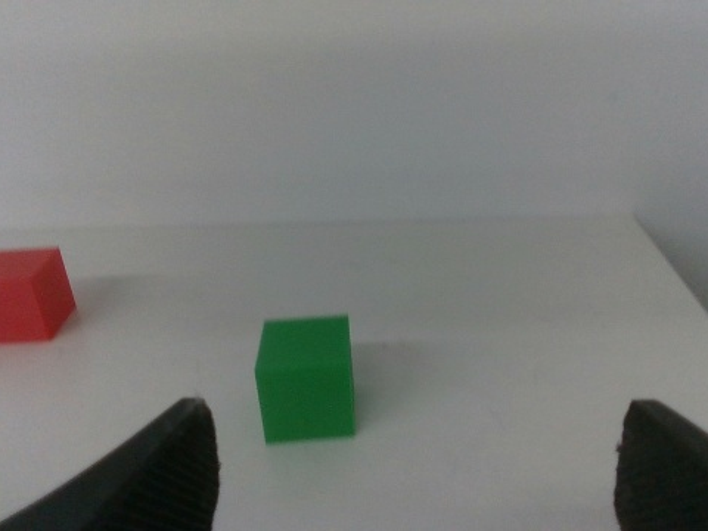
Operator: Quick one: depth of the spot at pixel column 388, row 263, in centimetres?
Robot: It's about 56cm away.
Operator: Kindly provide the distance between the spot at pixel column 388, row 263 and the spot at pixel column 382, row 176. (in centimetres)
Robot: I get 12cm.
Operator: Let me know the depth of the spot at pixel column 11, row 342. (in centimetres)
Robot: Close to 47cm.
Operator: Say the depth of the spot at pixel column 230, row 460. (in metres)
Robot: It's roughly 0.36m from the lens.
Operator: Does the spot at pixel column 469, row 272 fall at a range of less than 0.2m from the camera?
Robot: No.
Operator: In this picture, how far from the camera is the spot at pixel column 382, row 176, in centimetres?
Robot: Maybe 65cm.
